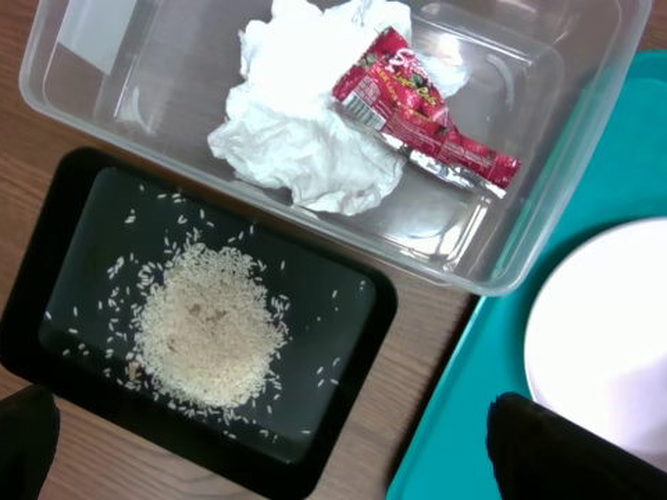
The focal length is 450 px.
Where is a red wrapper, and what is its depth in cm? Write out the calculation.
Position in the image: (386, 92)
Edges: (360, 59), (494, 193)
Size in the image = √((494 - 360)² + (193 - 59)²) = 190 px
Actual size ≈ 13.0 cm
Depth = focal length · actual size / size in the image = 450 · 13.0 / 190 = 30.8 cm
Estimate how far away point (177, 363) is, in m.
0.373
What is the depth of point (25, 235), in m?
0.387
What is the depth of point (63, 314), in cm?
38.5
